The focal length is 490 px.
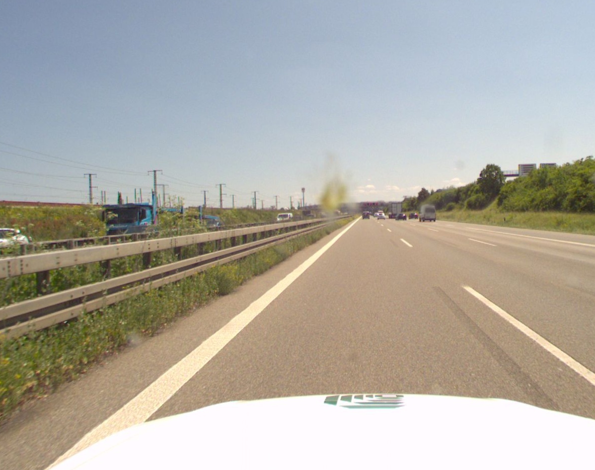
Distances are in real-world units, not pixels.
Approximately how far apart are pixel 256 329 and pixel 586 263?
34.9 feet

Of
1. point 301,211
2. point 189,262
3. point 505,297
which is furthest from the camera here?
point 301,211

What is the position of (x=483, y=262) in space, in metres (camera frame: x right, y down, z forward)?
(5.50, 0.81, 13.79)

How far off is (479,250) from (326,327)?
13.3 meters

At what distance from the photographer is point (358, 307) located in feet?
26.1

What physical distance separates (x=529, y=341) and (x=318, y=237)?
21.7 metres

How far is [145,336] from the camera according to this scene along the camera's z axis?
21.5 feet

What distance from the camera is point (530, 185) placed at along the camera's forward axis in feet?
221

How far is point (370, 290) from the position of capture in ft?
31.7

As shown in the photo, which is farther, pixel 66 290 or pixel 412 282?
pixel 412 282

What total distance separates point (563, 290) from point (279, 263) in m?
8.54

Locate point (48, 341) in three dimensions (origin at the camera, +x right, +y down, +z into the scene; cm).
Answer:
(-235, 100, 512)

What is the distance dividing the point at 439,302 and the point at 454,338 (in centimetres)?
237

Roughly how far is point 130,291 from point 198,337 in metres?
1.17

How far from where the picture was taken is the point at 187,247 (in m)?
10.5

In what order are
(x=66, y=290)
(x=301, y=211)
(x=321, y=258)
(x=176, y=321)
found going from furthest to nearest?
(x=301, y=211), (x=321, y=258), (x=176, y=321), (x=66, y=290)

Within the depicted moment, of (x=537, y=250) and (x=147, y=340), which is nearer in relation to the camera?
(x=147, y=340)

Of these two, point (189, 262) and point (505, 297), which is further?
point (189, 262)

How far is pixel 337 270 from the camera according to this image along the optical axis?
510 inches

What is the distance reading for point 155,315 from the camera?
7012 millimetres

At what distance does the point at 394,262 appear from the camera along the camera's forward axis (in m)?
14.8

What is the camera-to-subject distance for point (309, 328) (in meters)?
6.53

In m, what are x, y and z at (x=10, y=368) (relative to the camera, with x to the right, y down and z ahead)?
(-2.12, 0.98, 4.05)
